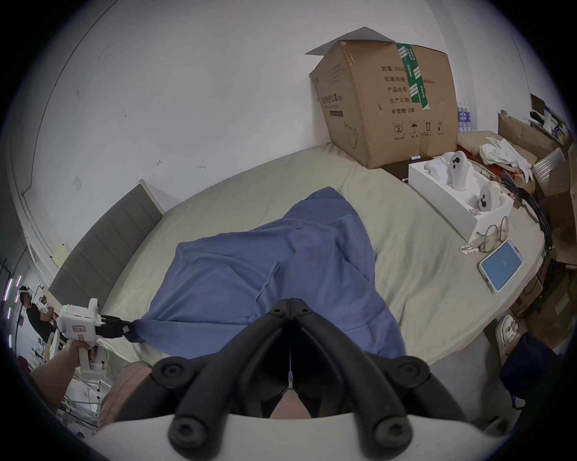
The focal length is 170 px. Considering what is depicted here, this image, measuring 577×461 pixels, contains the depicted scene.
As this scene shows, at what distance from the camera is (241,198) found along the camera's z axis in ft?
2.444

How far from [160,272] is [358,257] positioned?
68.0 cm

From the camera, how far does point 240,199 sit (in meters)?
0.741

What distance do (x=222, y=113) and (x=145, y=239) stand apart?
3.358ft

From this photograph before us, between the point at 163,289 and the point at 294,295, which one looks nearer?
the point at 294,295

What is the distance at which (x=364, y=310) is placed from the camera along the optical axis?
23.0 centimetres

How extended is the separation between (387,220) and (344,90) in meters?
0.529

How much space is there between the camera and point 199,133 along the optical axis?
3.111 feet

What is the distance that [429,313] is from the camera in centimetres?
18.5

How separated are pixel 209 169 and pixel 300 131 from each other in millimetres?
705

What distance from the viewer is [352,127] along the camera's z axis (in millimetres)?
593

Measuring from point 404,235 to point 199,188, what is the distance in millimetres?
1346

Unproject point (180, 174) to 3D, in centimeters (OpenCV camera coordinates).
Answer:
(-83.7, -44.1, 111.1)

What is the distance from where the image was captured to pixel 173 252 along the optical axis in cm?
59.9

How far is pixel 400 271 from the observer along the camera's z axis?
26.1 centimetres

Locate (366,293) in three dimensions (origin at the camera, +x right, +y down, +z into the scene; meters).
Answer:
(0.127, 0.103, 0.248)

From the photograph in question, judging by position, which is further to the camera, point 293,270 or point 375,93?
point 375,93

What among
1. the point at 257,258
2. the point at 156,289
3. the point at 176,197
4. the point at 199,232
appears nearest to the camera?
the point at 257,258

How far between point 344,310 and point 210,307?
0.277 meters

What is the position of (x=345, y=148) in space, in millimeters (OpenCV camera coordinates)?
(296, -430, 789)

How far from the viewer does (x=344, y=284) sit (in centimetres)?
27.5

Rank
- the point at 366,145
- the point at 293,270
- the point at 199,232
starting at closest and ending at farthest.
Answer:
the point at 293,270 → the point at 366,145 → the point at 199,232

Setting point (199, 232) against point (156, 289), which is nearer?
point (156, 289)
